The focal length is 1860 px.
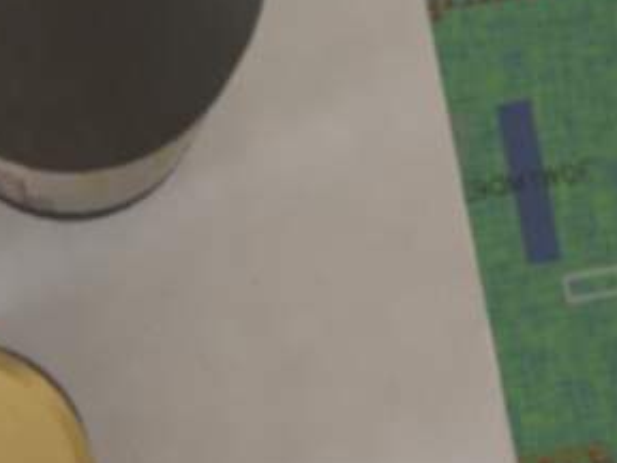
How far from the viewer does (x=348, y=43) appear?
1.809ft

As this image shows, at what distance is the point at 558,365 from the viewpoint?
150.5cm

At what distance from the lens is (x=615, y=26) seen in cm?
152.9

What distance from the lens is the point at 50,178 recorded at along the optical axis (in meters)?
0.403
